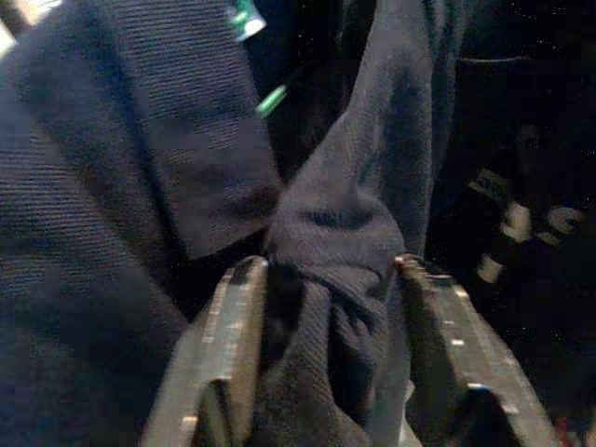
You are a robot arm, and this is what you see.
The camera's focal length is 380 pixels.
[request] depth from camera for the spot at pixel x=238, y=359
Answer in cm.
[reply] 7.1 cm
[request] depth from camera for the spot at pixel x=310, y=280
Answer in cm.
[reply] 9.2 cm
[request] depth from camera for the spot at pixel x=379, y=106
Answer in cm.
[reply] 11.5 cm
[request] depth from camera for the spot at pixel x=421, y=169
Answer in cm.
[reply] 13.2 cm
